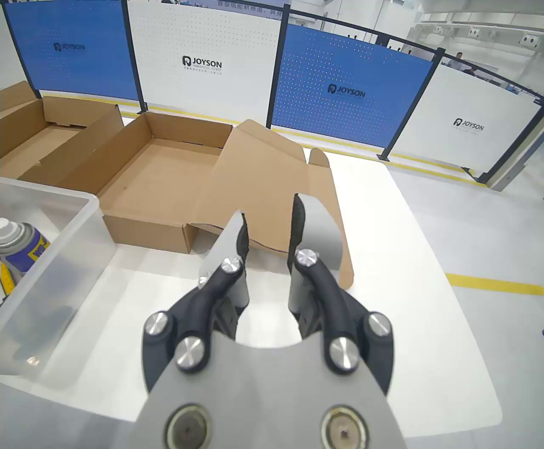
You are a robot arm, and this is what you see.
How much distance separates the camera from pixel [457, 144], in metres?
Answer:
Roughly 2.20 m.
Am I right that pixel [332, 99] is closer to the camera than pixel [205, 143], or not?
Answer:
Nope
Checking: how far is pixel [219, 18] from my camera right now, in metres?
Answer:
About 1.68 m from the camera.
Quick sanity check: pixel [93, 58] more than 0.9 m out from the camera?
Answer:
Yep
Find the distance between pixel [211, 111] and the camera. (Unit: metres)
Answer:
About 2.28 m.
